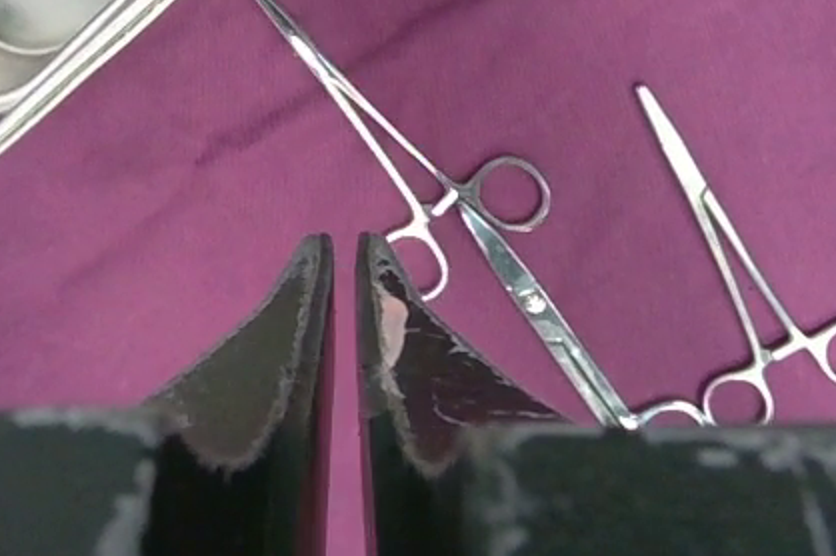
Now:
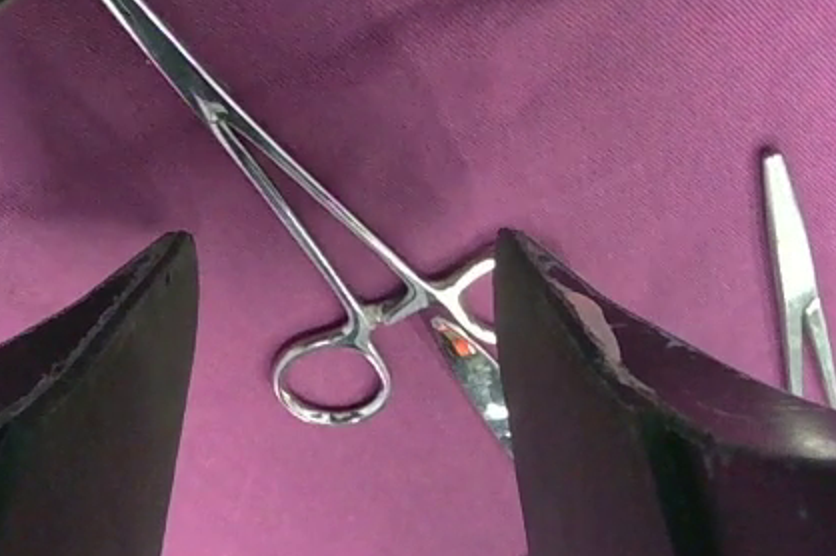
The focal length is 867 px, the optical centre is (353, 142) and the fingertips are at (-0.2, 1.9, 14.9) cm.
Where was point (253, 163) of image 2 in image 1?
[351, 111]
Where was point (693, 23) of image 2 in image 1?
[565, 8]
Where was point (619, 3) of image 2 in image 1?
[522, 0]
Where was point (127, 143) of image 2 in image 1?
[285, 100]
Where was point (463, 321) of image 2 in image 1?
[486, 216]
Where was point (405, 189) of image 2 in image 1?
[433, 124]
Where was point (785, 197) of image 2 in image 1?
[658, 114]
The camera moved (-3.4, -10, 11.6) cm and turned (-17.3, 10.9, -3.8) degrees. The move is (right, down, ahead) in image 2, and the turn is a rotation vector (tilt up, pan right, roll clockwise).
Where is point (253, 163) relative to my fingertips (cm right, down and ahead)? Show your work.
In image 1: (351, 111)
Lens distortion: small
Corrected for the turn = (351, 111) rotated by (17.3, -10.9, 3.8) degrees = (189, -172)
Disparity in y = -172 - 163 = -335 px
Pixels from centre = -172 - 142 = -314 px
Depth = (focal length × move down - pixels from centre × move ahead) / disparity = (867 × (-10) - (-314) × 11.6) / (-335) = (-8670 - (-3642.4)) / (-335) = -5027.6 / (-335) = 15.0 cm
Right of the camera = (x - centre x) × depth / focal length = (253 - 353) × 15.0 / 867 = -1.7 cm
Down from the camera = (y - centre y) × depth / focal length = (163 - 142) × 15.0 / 867 = 0.4 cm
Offset = (right, down, depth) - fingertips = (-1.7, 0.4, 15.0) - (-0.2, 1.9, 14.9) = (-1.5, -1.5, 0.1) cm
Between the fingers? maybe
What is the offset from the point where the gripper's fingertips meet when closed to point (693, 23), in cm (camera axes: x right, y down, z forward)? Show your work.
In image 1: (565, 8)
Lens distortion: small
Corrected for the turn = (565, 8) rotated by (17.3, -10.9, 3.8) degrees = (425, -264)
Disparity in y = -264 - 23 = -287 px
Pixels from centre = -264 - 142 = -406 px
Depth = (focal length × move down - pixels from centre × move ahead) / disparity = (867 × (-10) - (-406) × 11.6) / (-287) = (-8670 - (-4709.6)) / (-287) = -3960.4 / (-287) = 13.8 cm
Right of the camera = (x - centre x) × depth / focal length = (693 - 353) × 13.8 / 867 = 5.4 cm
Down from the camera = (y - centre y) × depth / focal length = (23 - 142) × 13.8 / 867 = -1.9 cm
Offset = (right, down, depth) - fingertips = (5.4, -1.9, 13.8) - (-0.2, 1.9, 14.9) = (5.6, -3.8, -1.1) cm
Between the fingers? no
